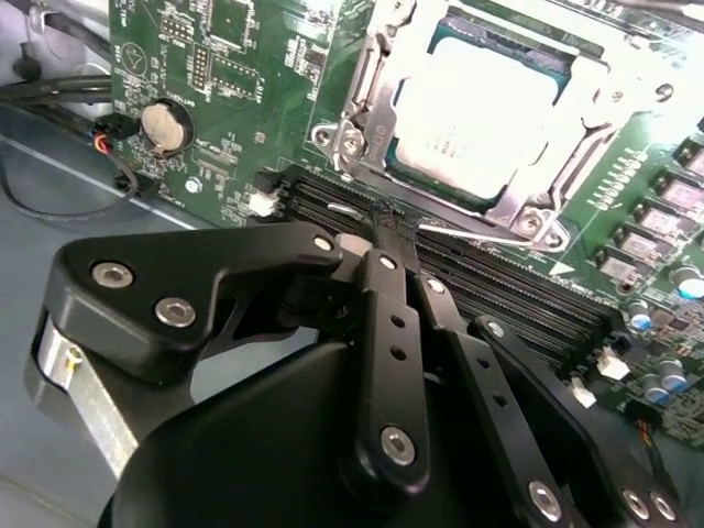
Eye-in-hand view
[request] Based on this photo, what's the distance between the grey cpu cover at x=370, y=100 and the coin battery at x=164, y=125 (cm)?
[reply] About 9.0 cm apart.
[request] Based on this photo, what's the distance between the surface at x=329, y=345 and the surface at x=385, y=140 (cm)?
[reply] About 8.9 cm apart.
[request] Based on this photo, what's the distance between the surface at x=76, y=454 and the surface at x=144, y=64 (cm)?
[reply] About 14.4 cm apart.
